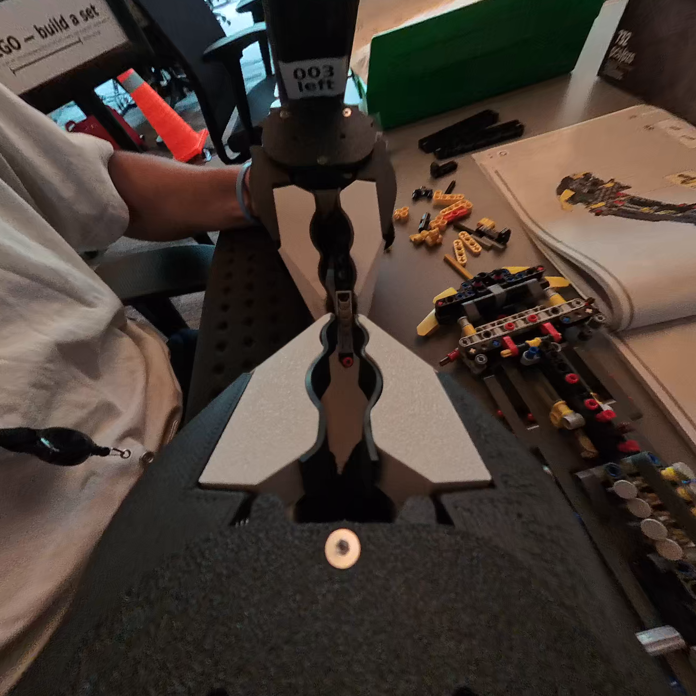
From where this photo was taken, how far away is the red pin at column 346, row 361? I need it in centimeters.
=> Estimated at 16 centimeters.
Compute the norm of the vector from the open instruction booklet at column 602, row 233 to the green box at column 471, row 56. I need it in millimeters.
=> Roughly 299 millimeters in a straight line.
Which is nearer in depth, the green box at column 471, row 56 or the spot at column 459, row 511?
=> That's the spot at column 459, row 511.
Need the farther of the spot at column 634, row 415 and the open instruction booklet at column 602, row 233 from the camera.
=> The open instruction booklet at column 602, row 233 is the farther one.
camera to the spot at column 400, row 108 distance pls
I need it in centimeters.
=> 40 centimeters from the camera.
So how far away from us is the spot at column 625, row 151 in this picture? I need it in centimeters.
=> The camera is 30 centimeters from the spot at column 625, row 151.
